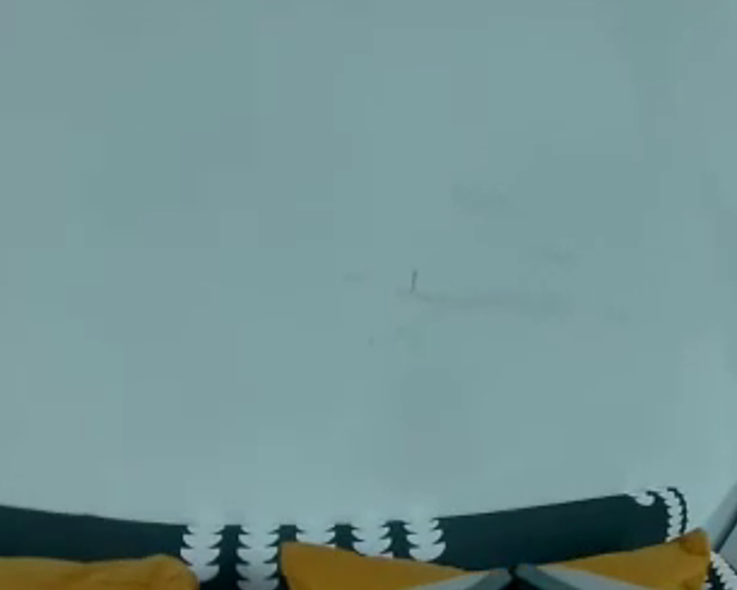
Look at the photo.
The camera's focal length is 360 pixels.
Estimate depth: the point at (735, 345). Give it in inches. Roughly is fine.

Approx. 16 inches.

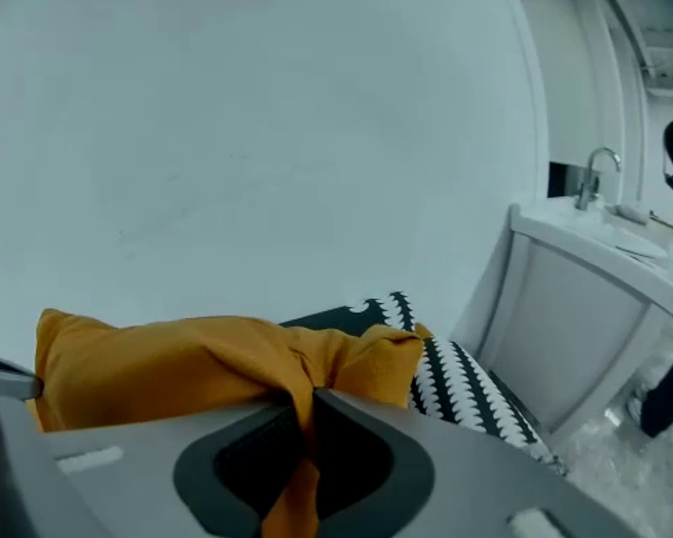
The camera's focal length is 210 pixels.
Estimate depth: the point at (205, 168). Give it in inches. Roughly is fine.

Approx. 12 inches.

